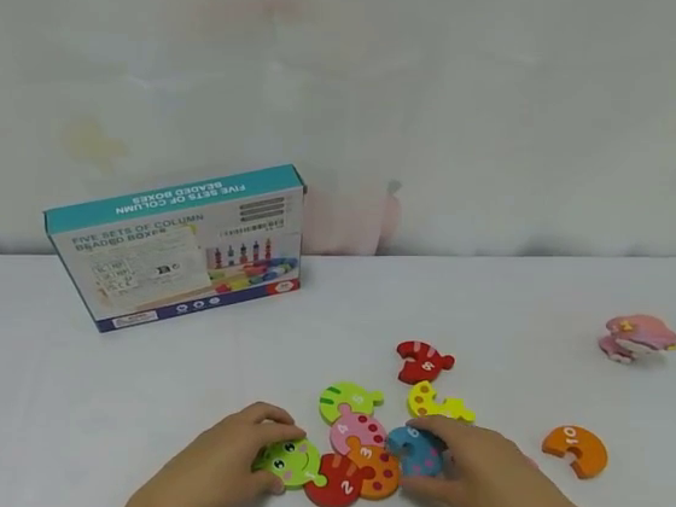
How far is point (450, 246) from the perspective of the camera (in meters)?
0.704

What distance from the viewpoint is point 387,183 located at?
2.076 ft

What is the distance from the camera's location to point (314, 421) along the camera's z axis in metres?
0.509

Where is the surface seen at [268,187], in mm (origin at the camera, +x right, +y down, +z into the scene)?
(-63, -64, 510)

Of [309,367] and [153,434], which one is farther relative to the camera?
[309,367]

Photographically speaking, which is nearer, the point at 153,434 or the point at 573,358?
the point at 153,434

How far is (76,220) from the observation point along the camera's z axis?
1.517ft

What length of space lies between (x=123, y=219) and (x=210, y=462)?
0.236 metres

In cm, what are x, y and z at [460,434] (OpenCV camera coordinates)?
(9.4, 15.4, 43.5)

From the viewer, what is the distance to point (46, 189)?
57.7 cm

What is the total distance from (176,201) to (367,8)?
8.87 inches

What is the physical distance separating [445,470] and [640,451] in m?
0.178

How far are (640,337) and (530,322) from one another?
0.336 feet

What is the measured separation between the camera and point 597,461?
0.505 m

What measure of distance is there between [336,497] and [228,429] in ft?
0.382

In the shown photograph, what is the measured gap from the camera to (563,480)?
0.495 metres

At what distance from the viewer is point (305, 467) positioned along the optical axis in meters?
0.472

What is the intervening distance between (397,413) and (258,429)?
14.3 centimetres

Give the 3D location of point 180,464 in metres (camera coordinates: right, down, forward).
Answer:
(-0.118, 0.176, 0.399)

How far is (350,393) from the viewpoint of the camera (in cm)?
53.3
